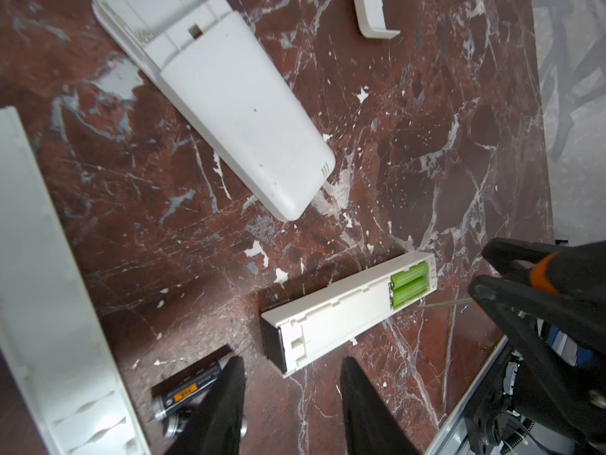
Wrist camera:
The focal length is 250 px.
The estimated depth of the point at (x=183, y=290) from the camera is 5.1 inches.
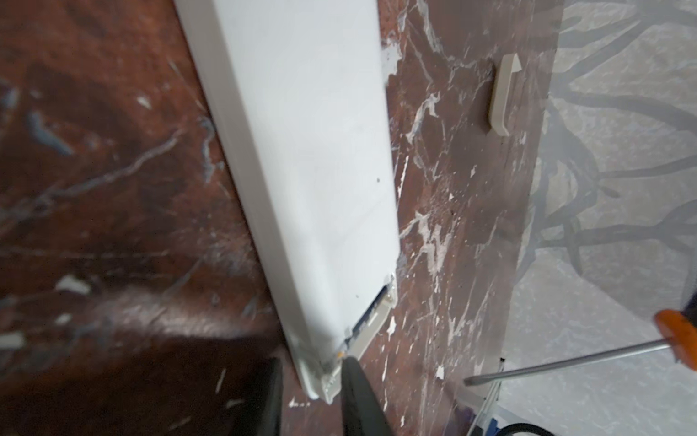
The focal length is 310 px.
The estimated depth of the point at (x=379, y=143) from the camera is 3.7 inches.
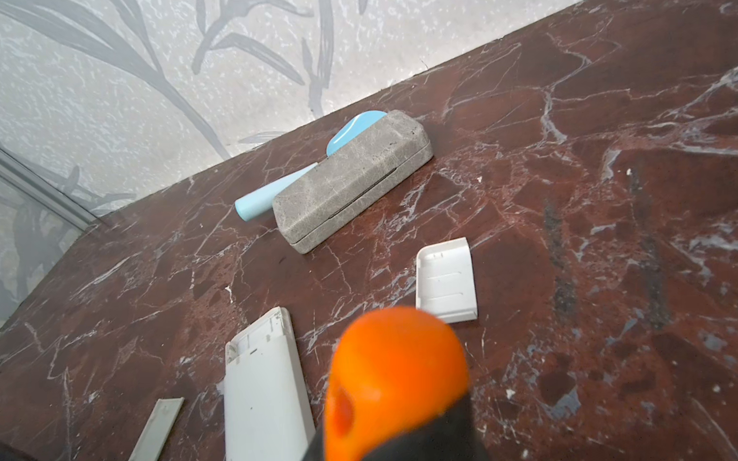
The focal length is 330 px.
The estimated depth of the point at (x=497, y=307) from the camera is 7.8 inches.
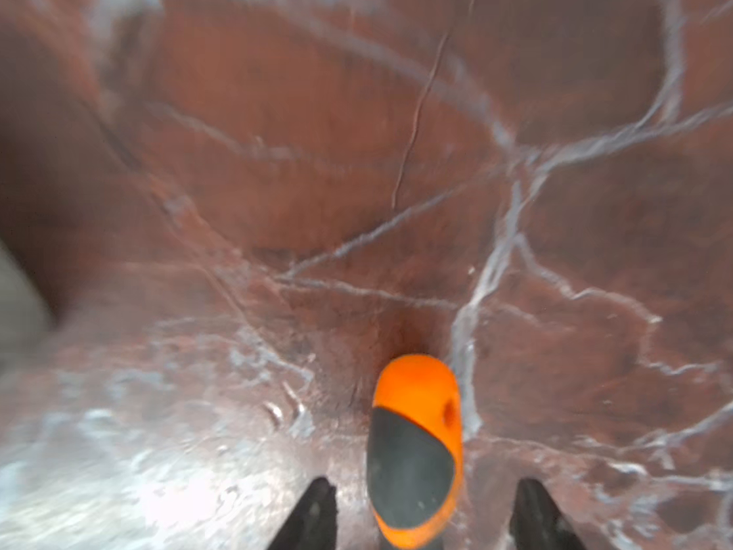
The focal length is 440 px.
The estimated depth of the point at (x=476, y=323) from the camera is 5.1 inches.
